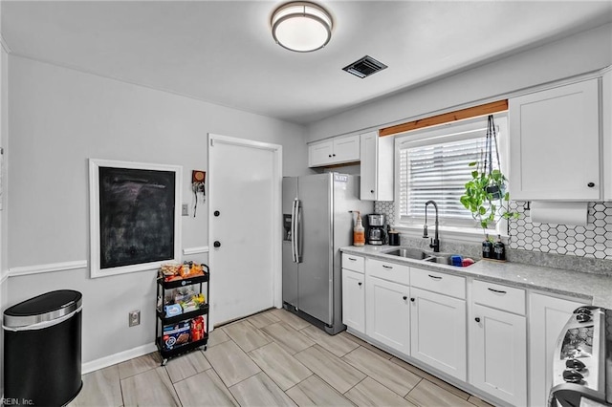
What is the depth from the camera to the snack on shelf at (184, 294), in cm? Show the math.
Edge pixels: (173, 293), (194, 293)
Physical size across the view ≈ 20.7 cm
Size in pixels = 194 - 173 = 21 px
Focal length ≈ 270 px
Depth = focal length · physical size / size in pixels = 270 · 20.7 / 21 = 266.1 cm
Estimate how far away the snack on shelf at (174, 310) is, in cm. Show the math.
Edge pixels: (164, 310), (182, 310)
Physical size across the view ≈ 16.2 cm
Size in pixels = 182 - 164 = 18 px
Depth = focal length · physical size / size in pixels = 270 · 16.2 / 18 = 243.0 cm
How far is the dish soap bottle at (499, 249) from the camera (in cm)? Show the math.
Edge pixels: (499, 235), (499, 260)
Physical size across the view ≈ 21.5 cm
Size in pixels = 260 - 235 = 25 px
Depth = focal length · physical size / size in pixels = 270 · 21.5 / 25 = 232.2 cm
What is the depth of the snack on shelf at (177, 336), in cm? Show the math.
Edge pixels: (188, 320), (164, 348)
Physical size across the view ≈ 33.9 cm
Size in pixels = √((188 - 164)² + (348 - 320)²) = 37 px
Depth = focal length · physical size / size in pixels = 270 · 33.9 / 37 = 247.4 cm
